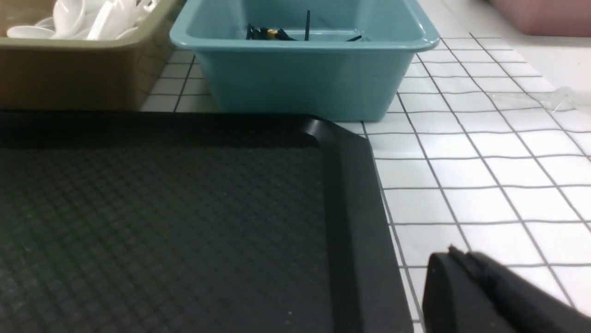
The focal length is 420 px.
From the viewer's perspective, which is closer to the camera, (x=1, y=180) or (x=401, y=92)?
(x=1, y=180)

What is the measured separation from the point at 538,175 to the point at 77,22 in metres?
0.53

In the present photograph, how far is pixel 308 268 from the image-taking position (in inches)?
10.92

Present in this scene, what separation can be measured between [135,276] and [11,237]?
0.10 m

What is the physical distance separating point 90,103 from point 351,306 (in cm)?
31.6

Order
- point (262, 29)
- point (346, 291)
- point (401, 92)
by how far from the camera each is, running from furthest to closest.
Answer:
point (262, 29), point (401, 92), point (346, 291)

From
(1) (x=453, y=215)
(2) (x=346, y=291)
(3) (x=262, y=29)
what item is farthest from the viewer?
(3) (x=262, y=29)

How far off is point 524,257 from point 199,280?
224 mm

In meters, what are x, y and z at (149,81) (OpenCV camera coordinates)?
(-0.164, -0.098, 0.444)

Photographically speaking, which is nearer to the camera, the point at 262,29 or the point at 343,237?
the point at 343,237

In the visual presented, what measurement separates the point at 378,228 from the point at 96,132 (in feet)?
0.94

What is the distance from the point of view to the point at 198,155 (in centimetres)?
37.6

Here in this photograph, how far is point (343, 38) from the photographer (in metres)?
0.60

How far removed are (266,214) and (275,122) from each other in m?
0.12

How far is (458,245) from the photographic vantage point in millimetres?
304

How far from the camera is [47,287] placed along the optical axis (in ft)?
0.87

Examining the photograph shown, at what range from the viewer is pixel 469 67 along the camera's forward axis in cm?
53.7

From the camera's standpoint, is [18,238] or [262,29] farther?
[262,29]

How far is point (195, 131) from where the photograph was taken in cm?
40.5

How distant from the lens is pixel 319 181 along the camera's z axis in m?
0.35

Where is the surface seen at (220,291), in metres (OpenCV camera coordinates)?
(-0.052, 0.073, 0.263)

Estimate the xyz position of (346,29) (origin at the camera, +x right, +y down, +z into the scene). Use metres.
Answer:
(0.061, -0.210, 0.609)

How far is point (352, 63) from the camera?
366mm
